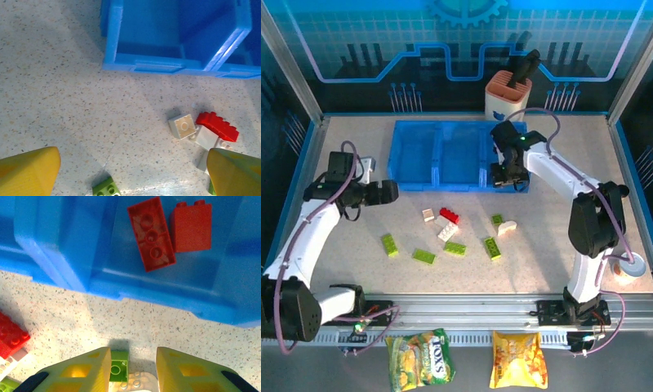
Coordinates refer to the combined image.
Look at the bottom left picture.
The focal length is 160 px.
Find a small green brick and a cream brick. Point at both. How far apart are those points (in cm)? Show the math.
Small green brick: at (117, 371), depth ≈ 19.6 cm
Cream brick: at (140, 383), depth ≈ 19.3 cm
Offset in the image plane ≈ 3.1 cm
Depth offset = 19.6 - 19.3 = 0.3 cm
Distance = √(offset in the image plane² + depth offset²) = √(3.1² + 0.3²) = 3.1 cm
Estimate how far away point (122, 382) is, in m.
0.20
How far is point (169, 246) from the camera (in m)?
0.15
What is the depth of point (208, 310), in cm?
13.6
